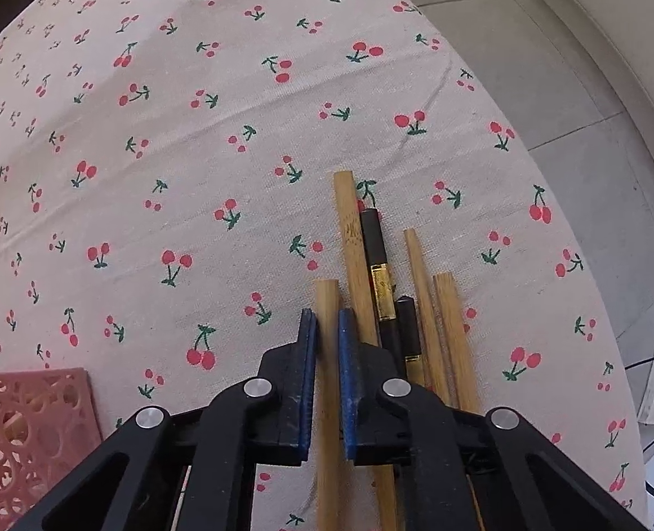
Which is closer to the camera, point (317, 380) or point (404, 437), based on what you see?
point (404, 437)

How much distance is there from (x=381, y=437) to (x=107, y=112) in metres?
0.180

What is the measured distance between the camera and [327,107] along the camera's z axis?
13.5 centimetres

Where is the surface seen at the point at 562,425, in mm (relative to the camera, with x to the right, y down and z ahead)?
(100, 72, 113)

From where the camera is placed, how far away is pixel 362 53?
0.454 feet

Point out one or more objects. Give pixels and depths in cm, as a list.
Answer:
- desk (218, 122): 13.7 cm

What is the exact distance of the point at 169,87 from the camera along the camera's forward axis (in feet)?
0.452

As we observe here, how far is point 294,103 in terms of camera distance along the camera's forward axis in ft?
0.447

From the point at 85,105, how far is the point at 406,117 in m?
0.164

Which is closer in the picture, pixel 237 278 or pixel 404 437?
pixel 404 437

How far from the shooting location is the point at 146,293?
0.427ft

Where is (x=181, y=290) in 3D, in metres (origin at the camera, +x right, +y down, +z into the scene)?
(-0.058, 0.011, 0.129)

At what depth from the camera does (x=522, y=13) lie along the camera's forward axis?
1.381ft

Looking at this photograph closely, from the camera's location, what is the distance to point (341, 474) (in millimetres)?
118

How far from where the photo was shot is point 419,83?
0.443ft

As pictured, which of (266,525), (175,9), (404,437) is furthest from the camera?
(175,9)

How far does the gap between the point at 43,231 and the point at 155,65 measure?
104mm

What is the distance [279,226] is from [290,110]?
51mm
